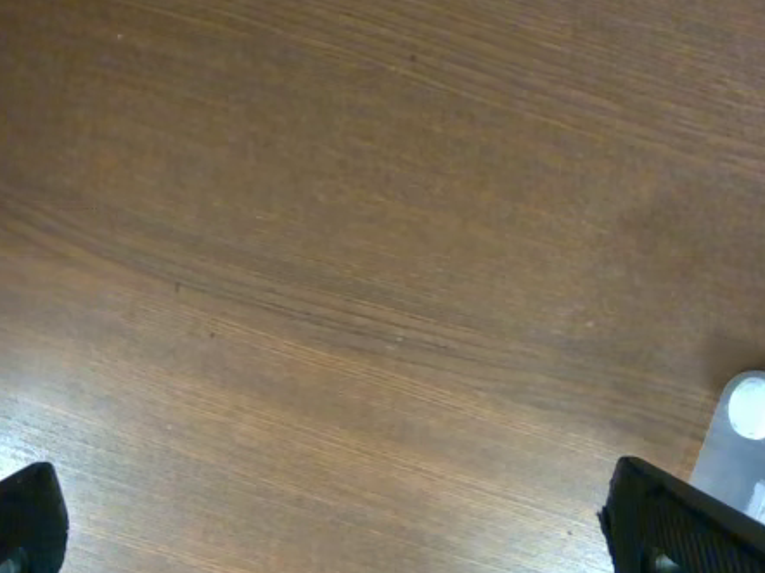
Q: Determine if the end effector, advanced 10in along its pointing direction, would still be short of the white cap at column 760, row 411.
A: No
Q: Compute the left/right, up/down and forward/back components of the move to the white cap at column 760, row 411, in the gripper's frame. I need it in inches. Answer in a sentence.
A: The hand-frame displacement from the fingertips to the white cap at column 760, row 411 is 9.3in right, 4.9in down and 7.1in forward.
